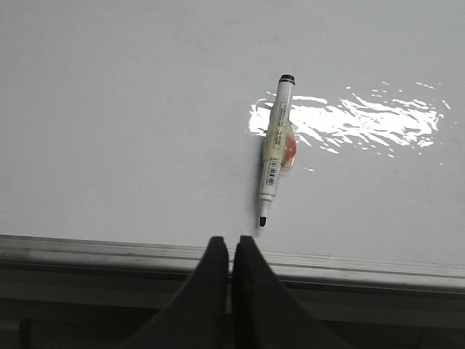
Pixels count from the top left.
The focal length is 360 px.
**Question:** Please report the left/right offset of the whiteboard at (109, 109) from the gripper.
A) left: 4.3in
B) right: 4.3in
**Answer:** A

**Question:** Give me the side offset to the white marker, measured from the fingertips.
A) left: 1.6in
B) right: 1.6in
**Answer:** B

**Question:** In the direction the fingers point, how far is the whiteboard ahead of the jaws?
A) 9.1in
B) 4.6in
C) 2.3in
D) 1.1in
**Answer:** A

